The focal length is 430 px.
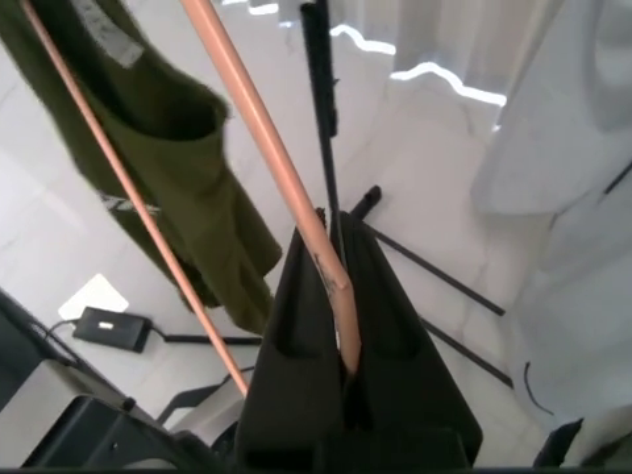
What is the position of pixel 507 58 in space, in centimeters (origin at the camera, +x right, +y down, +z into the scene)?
(56.0, -52.3, 127.2)

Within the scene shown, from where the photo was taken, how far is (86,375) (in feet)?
1.24

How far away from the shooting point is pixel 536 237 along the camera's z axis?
47.60 inches

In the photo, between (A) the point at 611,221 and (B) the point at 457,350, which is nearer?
(A) the point at 611,221

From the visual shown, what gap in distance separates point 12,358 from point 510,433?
102.8 centimetres

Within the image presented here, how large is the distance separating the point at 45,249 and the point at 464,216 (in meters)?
1.31

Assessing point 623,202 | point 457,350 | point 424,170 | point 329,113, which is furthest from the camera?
point 424,170

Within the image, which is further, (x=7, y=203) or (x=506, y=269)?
(x=7, y=203)

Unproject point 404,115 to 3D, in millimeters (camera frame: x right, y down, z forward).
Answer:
(294, -406, 1437)

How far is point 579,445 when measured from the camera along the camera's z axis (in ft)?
3.18

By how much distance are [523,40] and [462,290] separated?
2.324 ft

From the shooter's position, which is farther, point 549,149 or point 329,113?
point 329,113

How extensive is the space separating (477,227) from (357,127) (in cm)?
50.7

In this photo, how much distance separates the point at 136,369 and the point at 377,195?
2.781 ft

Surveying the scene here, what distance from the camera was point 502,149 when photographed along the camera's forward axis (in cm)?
71.9

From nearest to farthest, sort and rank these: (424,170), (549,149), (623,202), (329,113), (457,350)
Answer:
1. (623,202)
2. (549,149)
3. (329,113)
4. (457,350)
5. (424,170)

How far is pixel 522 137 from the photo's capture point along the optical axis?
66.1 centimetres

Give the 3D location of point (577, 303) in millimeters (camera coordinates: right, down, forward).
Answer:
(347, 89, 581)

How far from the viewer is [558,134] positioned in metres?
0.58

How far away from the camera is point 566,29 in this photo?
52.8 centimetres

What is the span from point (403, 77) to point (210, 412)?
1238 millimetres

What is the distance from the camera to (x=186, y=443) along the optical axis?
1.279ft

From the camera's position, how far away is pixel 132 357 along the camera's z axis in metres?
1.16
